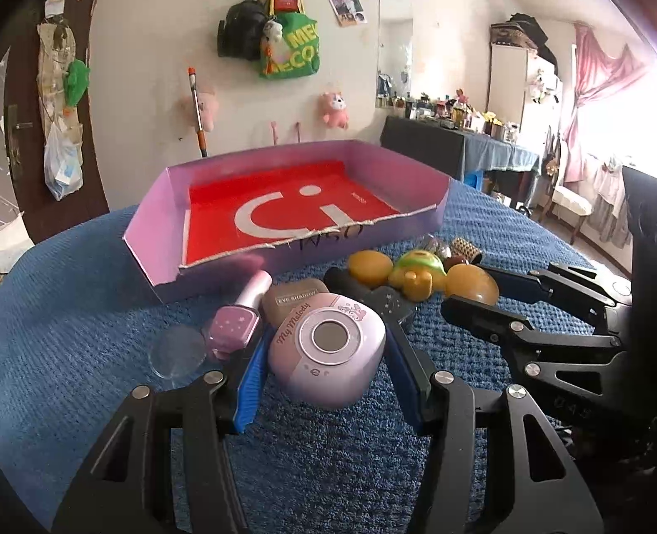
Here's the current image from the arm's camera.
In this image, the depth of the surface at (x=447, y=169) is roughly 1.190 meters.
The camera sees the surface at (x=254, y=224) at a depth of 0.289 meters.
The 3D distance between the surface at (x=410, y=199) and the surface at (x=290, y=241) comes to 0.201 meters.
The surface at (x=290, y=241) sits 0.193 meters from the camera.
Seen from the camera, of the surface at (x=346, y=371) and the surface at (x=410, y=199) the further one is the surface at (x=410, y=199).
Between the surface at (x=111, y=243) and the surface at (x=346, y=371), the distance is 0.356 meters.
